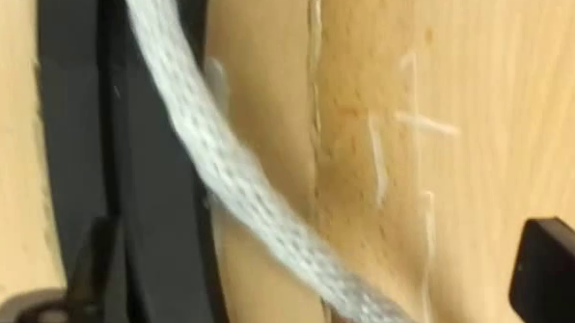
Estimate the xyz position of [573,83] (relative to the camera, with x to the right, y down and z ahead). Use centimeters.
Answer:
(11.7, -3.2, 31.4)

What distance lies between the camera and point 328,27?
1.071ft

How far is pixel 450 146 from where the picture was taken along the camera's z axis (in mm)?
328

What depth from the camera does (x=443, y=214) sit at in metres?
0.335

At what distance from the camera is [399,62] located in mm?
324

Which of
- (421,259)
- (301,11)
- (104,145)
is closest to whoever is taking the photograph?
(104,145)

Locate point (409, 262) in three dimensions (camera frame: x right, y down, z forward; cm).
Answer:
(5.7, 4.9, 34.2)

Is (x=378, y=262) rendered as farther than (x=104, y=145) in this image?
Yes

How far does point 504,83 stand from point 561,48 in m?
0.025

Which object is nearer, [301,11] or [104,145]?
[104,145]

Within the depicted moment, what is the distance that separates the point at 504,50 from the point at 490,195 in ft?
0.208

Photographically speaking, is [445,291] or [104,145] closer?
[104,145]

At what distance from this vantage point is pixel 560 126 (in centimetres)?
31.8

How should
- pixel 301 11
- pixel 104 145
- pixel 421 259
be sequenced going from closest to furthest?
pixel 104 145
pixel 301 11
pixel 421 259

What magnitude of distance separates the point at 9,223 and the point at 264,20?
0.542ft

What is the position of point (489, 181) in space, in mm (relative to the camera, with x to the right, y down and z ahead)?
(89, 10, 328)

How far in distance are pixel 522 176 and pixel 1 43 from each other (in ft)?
0.816

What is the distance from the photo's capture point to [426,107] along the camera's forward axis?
326 millimetres

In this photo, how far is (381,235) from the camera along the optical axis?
1.122 ft

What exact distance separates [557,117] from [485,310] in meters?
0.094

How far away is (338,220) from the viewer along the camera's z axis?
0.343 m

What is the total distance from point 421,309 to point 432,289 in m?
0.012

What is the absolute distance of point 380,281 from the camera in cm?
34.6
